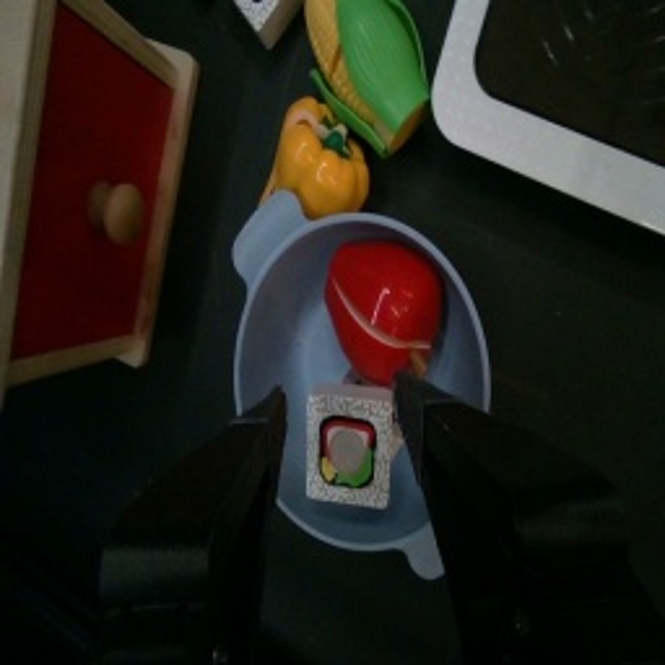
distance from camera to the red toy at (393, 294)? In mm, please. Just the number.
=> 190
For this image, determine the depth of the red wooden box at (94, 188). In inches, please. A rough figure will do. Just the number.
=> 9
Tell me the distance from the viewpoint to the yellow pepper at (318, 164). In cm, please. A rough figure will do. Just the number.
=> 21
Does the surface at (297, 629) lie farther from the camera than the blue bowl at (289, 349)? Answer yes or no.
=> yes
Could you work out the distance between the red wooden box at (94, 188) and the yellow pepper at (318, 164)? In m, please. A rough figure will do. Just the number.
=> 0.12
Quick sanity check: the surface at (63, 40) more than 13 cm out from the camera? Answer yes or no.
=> yes
